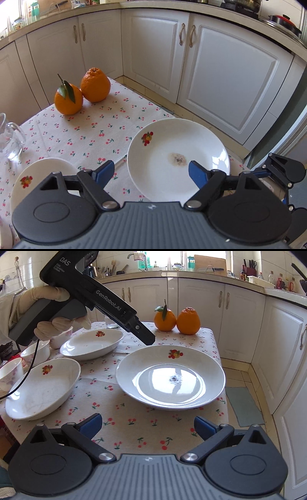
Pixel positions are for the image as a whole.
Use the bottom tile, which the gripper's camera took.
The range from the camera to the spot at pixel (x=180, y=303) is 103.3 centimeters.
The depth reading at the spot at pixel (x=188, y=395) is 21.5 centimeters.
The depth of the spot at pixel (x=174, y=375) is 26.3 centimeters.
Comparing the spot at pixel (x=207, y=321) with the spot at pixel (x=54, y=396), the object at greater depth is the spot at pixel (x=207, y=321).
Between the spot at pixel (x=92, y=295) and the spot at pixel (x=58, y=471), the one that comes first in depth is the spot at pixel (x=58, y=471).
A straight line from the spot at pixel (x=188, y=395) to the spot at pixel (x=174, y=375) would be 6.1 centimeters long.
